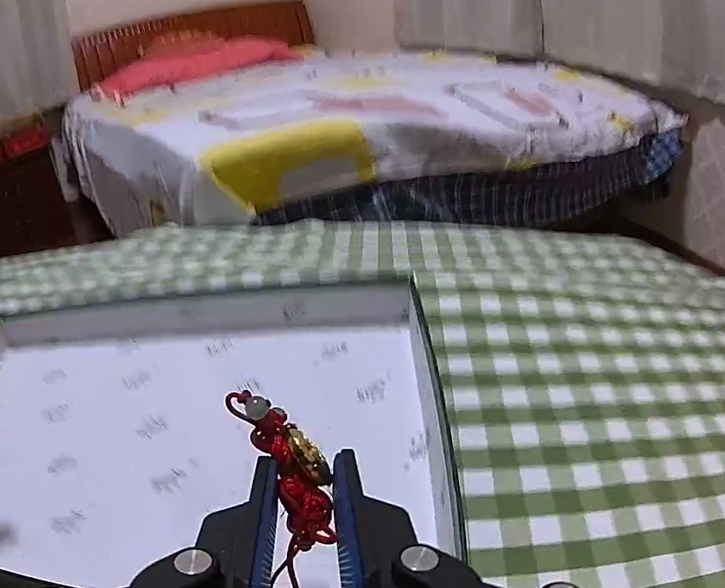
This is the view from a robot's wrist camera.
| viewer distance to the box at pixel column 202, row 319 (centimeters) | 30.9 |
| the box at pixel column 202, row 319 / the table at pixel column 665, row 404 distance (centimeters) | 30.8 |
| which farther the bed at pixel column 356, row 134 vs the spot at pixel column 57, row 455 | bed at pixel column 356, row 134 |
